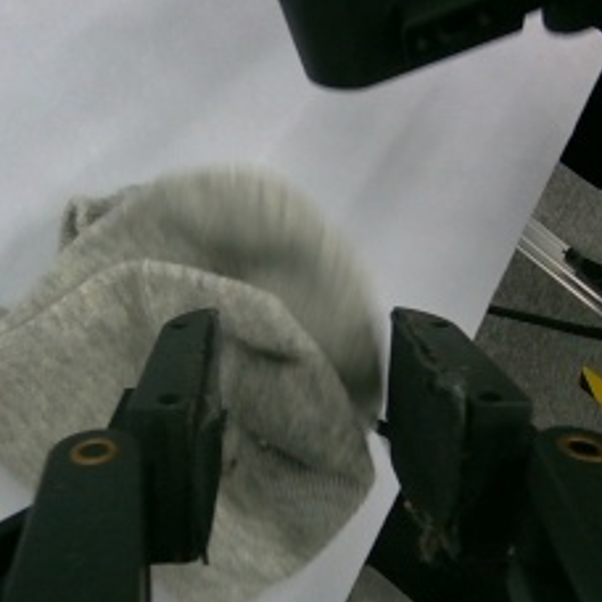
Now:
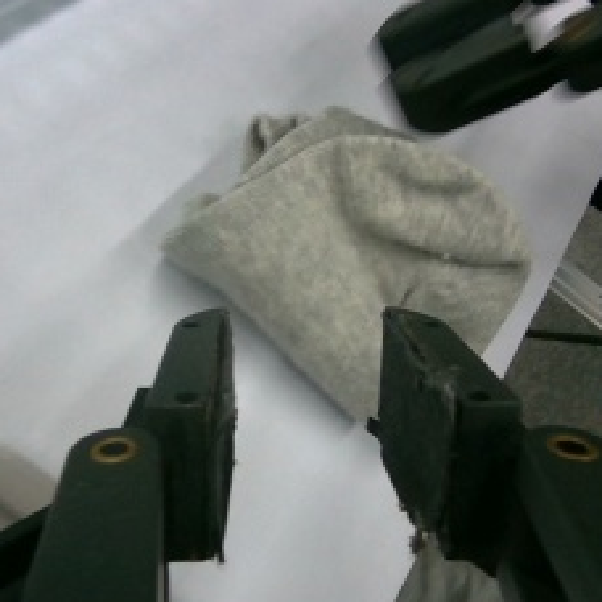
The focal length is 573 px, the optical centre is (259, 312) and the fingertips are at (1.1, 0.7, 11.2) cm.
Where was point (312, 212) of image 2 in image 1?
[102, 365]
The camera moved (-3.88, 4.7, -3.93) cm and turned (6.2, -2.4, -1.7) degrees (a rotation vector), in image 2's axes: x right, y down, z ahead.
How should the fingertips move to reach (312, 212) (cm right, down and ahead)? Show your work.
In image 1: (102, 365)
Lens distortion: small
Corrected for the turn = (102, 365) rotated by (-6.2, 2.4, 1.7) degrees = (123, 423)
Disparity in y = 423 - 212 = 211 px
Pixels from centre = 423 - 312 = 111 px
Depth = (focal length × move down - pixels from centre × move ahead) / disparity = (573 × 4.7 - 111 × (-3.93)) / 211 = (2693.1 - (-436.23)) / 211 = 3129.33 / 211 = 14.8 cm
Right of the camera = (x - centre x) × depth / focal length = (312 - 259) × 14.8 / 573 = 1.4 cm
Down from the camera = (y - centre y) × depth / focal length = (212 - 312) × 14.8 / 573 = -2.6 cm
From the fingertips = (right, down, depth) - fingertips = (1.4, -2.6, 14.8) - (1.1, 0.7, 11.2) = (0.3, -3.3, 3.6) cm
Is that point where the fingertips would close? no
